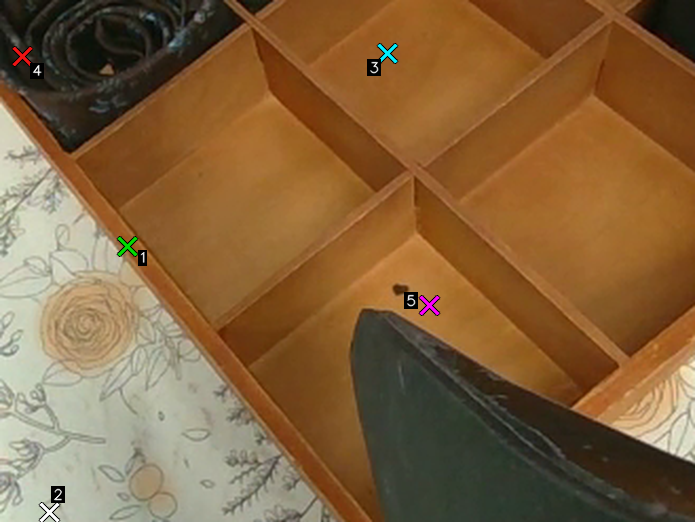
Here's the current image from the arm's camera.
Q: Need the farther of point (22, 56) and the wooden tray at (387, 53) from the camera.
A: wooden tray at (387, 53)
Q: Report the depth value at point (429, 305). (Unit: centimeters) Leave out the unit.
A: 33
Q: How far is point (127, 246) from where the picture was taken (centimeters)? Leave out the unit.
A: 30
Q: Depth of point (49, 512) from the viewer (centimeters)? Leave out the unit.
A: 31
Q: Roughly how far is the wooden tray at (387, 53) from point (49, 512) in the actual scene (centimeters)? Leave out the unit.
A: 22
